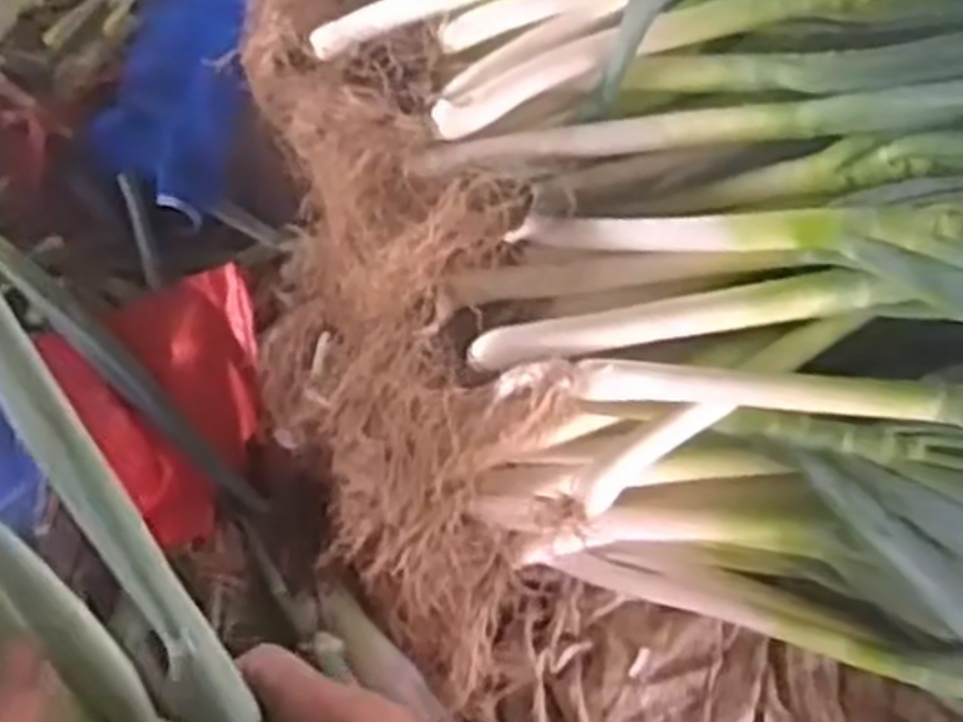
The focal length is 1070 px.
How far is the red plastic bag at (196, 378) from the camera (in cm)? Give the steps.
Opposite edges: (121, 307), (209, 536)
Physical size ≈ 22.2 cm
Size in pixels = √((209 − 121)² + (536 − 307)²) = 245 px
Distance = focal length × physical size / size in pixels = 1070 × 22.2 / 245 = 97.0 cm
